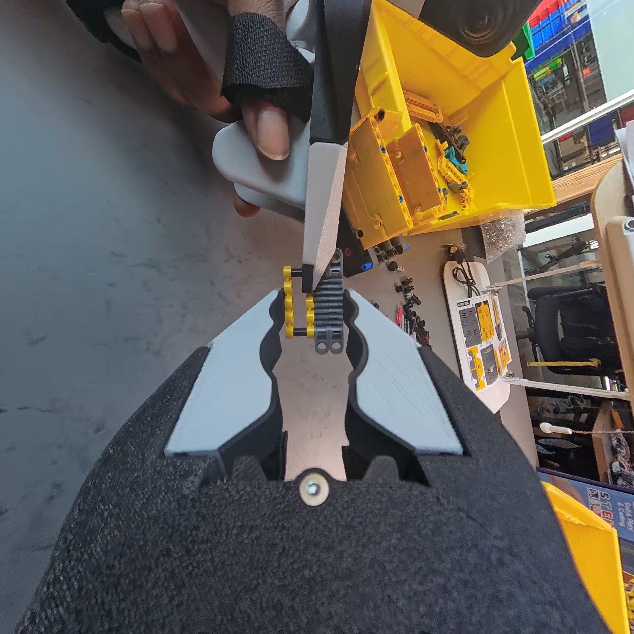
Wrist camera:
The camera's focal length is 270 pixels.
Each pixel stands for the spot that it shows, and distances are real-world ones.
Checking: how far is the spot at (x=31, y=176) from the spot at (x=486, y=289)?
around 48.2 cm
Estimate the distance from the camera to the spot at (x=486, y=289).
around 40.6 cm
Tell me if the spot at (x=31, y=176) is farther away than the spot at (x=343, y=469). Answer yes or no.
no
